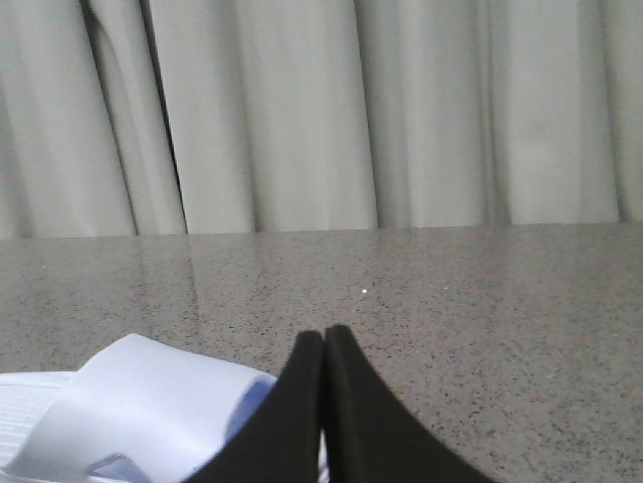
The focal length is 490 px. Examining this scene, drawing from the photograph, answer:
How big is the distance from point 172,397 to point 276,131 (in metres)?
0.467

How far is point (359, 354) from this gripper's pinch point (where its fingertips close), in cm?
2.1

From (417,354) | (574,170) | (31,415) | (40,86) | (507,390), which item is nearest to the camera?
(31,415)

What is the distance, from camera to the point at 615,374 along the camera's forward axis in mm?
302

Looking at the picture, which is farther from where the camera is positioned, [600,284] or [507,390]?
[600,284]

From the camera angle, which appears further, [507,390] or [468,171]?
[468,171]

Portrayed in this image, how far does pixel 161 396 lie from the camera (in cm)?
22.6

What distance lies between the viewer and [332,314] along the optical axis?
0.406 metres

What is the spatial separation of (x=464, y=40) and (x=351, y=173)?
0.201m

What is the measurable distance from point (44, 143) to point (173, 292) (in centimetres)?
36.3

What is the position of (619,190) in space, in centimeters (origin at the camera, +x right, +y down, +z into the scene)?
(34.8, -4.8, 58.6)

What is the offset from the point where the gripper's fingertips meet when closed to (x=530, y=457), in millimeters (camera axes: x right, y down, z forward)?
(100, 78, 125)

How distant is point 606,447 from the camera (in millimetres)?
244

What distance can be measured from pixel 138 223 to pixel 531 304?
52.9 centimetres

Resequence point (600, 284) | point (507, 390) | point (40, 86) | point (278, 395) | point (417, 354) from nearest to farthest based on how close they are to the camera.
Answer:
point (278, 395) < point (507, 390) < point (417, 354) < point (600, 284) < point (40, 86)

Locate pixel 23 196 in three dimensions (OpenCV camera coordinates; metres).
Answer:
(-0.437, -0.050, 0.719)

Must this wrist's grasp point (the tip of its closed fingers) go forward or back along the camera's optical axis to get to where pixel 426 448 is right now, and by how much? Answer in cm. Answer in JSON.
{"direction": "back", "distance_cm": 5.0}

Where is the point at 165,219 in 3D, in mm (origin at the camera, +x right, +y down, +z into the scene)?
(-219, -15, 674)

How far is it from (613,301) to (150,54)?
576mm

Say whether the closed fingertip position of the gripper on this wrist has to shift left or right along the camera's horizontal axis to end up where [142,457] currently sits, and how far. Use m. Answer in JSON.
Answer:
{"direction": "left", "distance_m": 0.076}

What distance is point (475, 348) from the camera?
341mm

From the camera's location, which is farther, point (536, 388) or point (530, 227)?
point (530, 227)

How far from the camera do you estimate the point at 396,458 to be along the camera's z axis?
65 millimetres

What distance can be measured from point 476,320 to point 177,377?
23.4 centimetres

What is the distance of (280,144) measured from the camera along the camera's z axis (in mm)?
647

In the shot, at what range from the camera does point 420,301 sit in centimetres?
41.9

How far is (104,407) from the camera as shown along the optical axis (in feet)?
0.712
